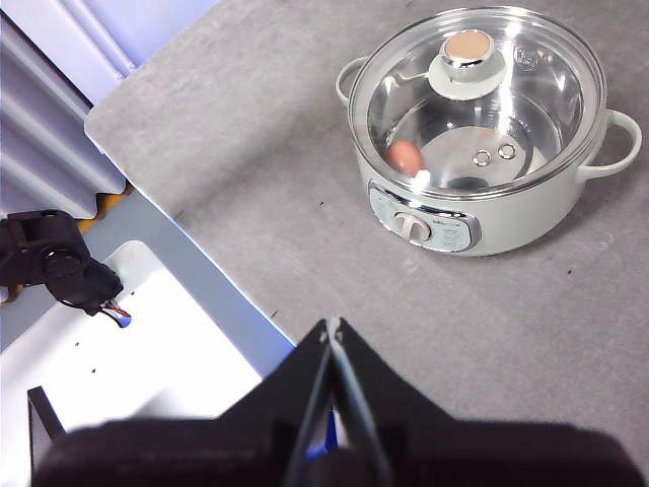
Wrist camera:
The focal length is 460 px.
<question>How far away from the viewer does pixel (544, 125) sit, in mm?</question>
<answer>501</answer>
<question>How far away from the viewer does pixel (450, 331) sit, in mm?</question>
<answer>486</answer>
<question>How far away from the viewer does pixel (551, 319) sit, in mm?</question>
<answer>467</answer>
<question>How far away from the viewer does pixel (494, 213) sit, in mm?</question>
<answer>416</answer>
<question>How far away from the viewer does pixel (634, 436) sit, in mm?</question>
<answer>404</answer>
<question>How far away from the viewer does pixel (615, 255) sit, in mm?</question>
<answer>481</answer>
